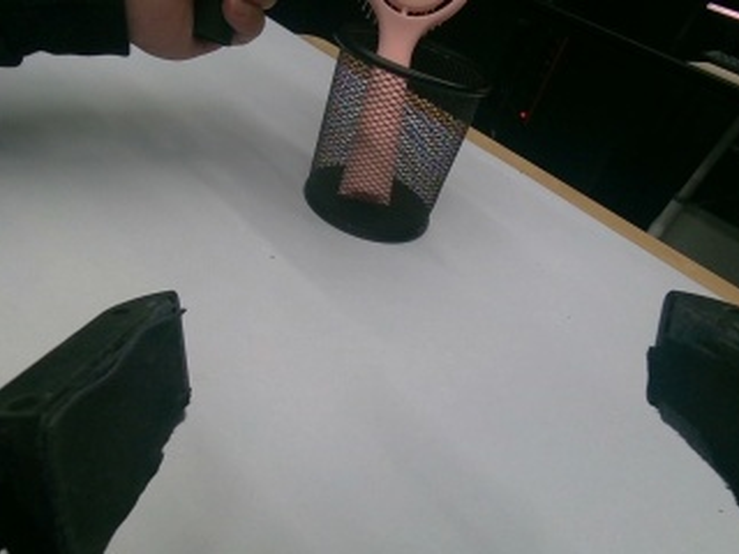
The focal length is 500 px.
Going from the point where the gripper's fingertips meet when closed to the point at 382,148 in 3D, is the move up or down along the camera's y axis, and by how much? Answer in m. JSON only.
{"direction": "up", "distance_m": 0.074}

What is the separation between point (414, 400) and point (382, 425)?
0.83 inches

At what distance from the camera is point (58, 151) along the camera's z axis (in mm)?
277

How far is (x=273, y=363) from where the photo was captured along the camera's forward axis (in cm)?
20.4

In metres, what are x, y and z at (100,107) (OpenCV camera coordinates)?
(-0.176, -0.112, 0.330)

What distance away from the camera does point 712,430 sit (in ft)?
0.249

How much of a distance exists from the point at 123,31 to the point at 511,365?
256 mm

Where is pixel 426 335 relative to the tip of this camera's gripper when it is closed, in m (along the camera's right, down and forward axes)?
(0.017, 0.022, 0.132)

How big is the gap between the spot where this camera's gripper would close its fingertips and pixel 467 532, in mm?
102

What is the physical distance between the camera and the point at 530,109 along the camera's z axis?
1.848 meters

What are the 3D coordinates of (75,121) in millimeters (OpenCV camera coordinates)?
(-180, -96, 307)

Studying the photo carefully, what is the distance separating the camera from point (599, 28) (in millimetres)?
1059

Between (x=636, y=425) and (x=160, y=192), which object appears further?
(x=160, y=192)

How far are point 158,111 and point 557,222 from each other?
308 millimetres

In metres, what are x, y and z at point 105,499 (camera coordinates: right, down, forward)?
(-0.035, 0.030, 0.067)

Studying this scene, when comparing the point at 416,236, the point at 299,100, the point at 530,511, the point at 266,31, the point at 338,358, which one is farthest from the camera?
the point at 266,31

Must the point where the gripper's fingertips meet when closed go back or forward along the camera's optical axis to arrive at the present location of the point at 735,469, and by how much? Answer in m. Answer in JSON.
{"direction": "back", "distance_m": 0.040}

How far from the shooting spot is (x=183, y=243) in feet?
0.808

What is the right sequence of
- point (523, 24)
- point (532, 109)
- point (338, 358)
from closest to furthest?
point (338, 358)
point (523, 24)
point (532, 109)

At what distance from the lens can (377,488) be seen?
6.86 inches

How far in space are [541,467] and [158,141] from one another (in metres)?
0.284

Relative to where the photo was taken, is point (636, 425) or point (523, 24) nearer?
point (636, 425)

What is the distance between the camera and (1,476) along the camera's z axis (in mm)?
57

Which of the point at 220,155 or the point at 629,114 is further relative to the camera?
the point at 629,114

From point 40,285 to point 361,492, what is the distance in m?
0.151

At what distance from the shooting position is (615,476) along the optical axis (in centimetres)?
20.8

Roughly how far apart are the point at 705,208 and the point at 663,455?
160.7cm
